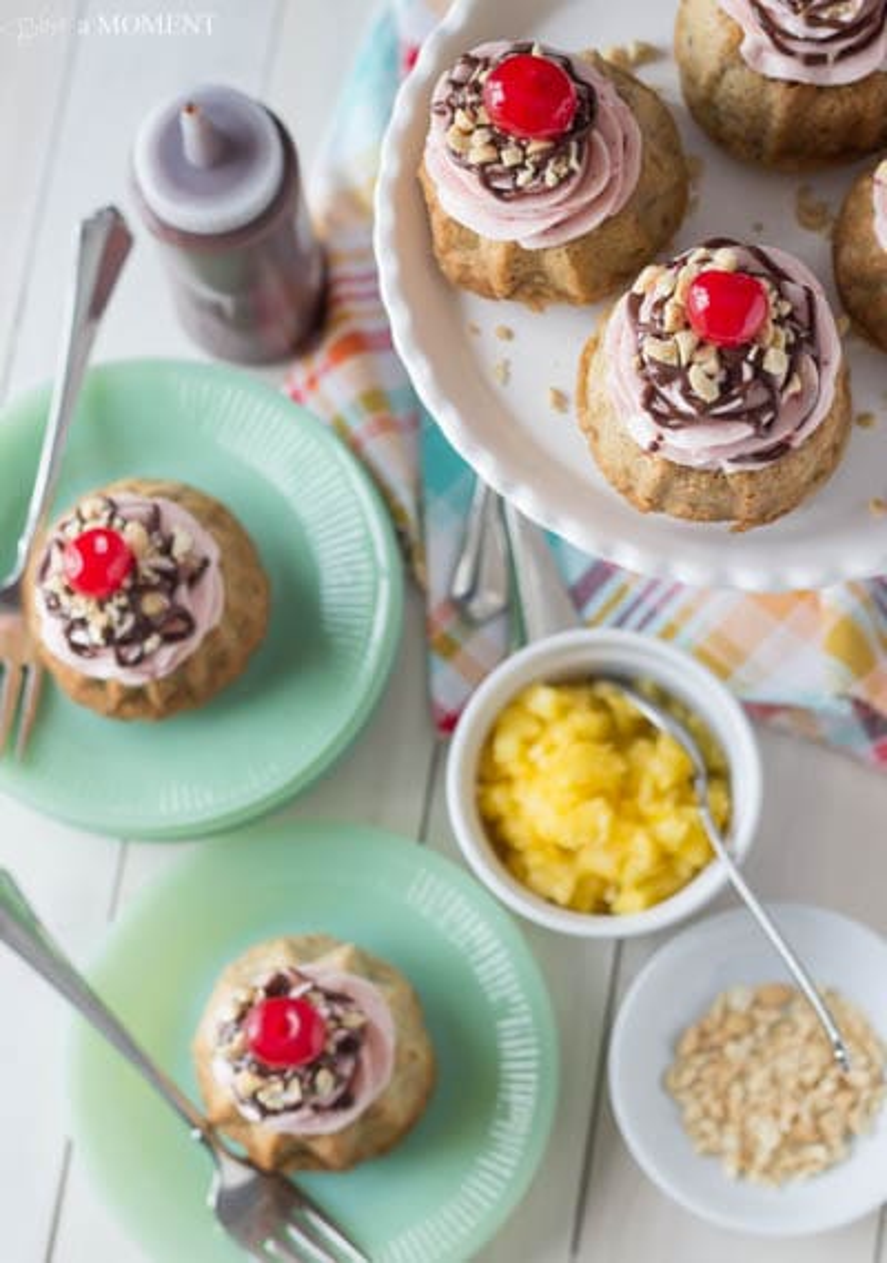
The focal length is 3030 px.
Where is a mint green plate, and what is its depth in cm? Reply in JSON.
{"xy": [380, 920], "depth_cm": 105.1}
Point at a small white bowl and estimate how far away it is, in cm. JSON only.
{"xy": [584, 665], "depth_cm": 104.1}
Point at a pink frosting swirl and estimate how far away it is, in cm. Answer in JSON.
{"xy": [724, 417], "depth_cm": 87.2}
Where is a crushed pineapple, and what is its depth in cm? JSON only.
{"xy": [597, 798], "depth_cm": 101.8}
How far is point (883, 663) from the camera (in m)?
1.034
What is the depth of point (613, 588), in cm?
106.0
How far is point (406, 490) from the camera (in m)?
1.066
